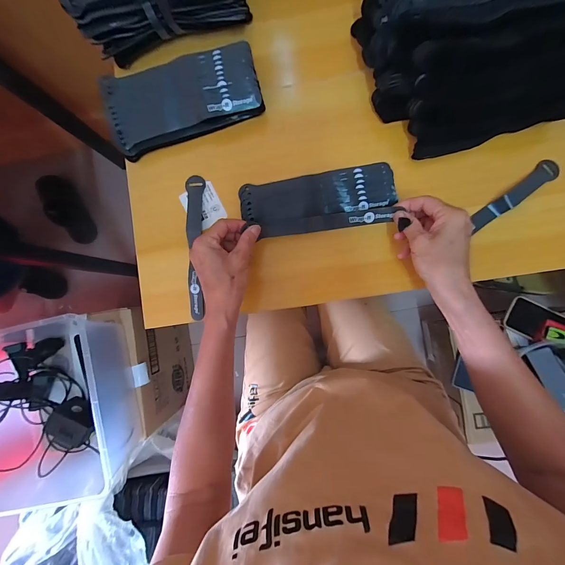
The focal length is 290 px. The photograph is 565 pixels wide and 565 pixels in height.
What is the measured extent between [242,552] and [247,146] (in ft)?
1.451

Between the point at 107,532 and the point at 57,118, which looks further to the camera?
the point at 57,118

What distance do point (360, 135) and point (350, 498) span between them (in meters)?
0.410

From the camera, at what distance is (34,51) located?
58.3 centimetres

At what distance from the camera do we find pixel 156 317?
41.1 centimetres

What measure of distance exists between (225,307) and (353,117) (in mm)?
313

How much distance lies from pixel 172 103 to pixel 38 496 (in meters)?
0.814

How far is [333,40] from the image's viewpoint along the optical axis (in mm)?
400

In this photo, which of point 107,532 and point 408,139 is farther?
point 107,532

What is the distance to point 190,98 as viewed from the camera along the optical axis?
1.241 ft

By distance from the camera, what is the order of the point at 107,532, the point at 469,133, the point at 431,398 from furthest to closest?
1. the point at 107,532
2. the point at 431,398
3. the point at 469,133

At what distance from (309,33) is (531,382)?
0.498m

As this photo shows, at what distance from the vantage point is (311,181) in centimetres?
39.4

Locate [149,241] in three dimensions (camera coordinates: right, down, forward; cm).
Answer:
(-18.8, -5.8, 41.5)

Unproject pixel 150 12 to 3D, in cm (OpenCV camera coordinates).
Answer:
(-16.2, -33.2, 36.1)

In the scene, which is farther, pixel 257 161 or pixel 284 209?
pixel 257 161

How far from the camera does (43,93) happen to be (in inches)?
24.80

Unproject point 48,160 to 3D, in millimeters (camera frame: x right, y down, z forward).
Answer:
(-948, -492, 1188)

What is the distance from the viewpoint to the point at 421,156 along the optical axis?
0.370m

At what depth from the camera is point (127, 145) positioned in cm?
38.7

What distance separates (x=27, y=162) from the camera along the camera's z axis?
1123 mm

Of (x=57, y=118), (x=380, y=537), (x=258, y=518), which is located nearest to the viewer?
(x=380, y=537)

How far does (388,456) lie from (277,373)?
248 millimetres
